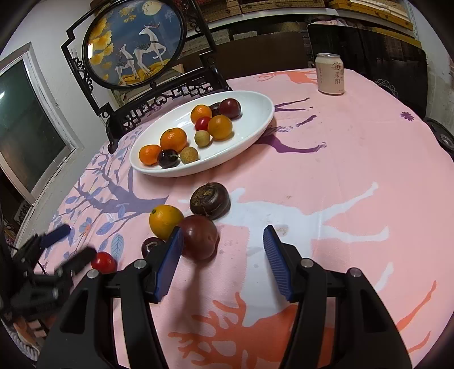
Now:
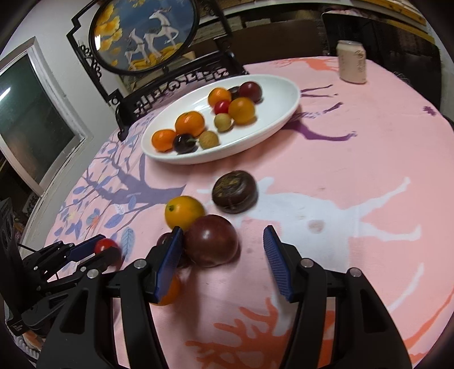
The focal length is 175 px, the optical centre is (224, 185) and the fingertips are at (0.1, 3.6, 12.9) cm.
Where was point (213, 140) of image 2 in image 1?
[192, 156]
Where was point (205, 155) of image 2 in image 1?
[186, 169]
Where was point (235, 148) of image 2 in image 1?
[211, 162]
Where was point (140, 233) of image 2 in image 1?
[129, 239]
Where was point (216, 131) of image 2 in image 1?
[197, 146]
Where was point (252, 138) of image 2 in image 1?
[227, 153]
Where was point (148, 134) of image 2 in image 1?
[135, 149]
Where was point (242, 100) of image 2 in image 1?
[220, 117]
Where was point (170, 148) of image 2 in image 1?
[155, 162]
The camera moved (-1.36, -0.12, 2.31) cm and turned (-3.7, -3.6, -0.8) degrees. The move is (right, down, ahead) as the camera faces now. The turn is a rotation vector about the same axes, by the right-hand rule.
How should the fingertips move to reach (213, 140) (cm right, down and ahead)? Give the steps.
Same point in image 1: (192, 156)
Lens distortion: small
With the camera's turn undone = (192, 156) rotated by (3.7, 3.6, 0.8) degrees = (203, 144)
Shift in x = 203 - 213 = -10 px
Pixels from centre = 203 - 224 = -21 px
Depth = (focal length * move right - pixels from centre * move ahead) / shift = (175 * (-1.36) - (-21) * 2.31) / (-10) = (-238 - (-48.51)) / (-10) = -189.49 / (-10) = 18.9 cm
Right of the camera = (x - centre x) * depth / focal length = (213 - 224) * 18.9 / 175 = -1.2 cm
Down from the camera = (y - centre y) * depth / focal length = (140 - 185) * 18.9 / 175 = -4.9 cm
From the fingertips = (right, down, depth) - fingertips = (-1.2, -4.9, 18.9) - (0.1, 3.6, 12.9) = (-1.3, -8.5, 6.0) cm
Is that point where the fingertips would close? no
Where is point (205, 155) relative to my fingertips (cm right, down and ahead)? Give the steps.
Same point in image 1: (186, 169)
Lens distortion: small
With the camera's turn undone = (186, 169) rotated by (3.7, 3.6, 0.8) degrees = (197, 157)
Shift in x = 197 - 205 = -8 px, too small to triangulate
Estimated depth ≈ 16.8 cm
Right of the camera = (x - centre x) * depth / focal length = (205 - 224) * 16.8 / 175 = -1.8 cm
Down from the camera = (y - centre y) * depth / focal length = (155 - 185) * 16.8 / 175 = -2.9 cm
From the fingertips = (right, down, depth) - fingertips = (-1.8, -2.9, 16.8) - (0.1, 3.6, 12.9) = (-1.9, -6.5, 3.9) cm
Is that point where the fingertips would close? no
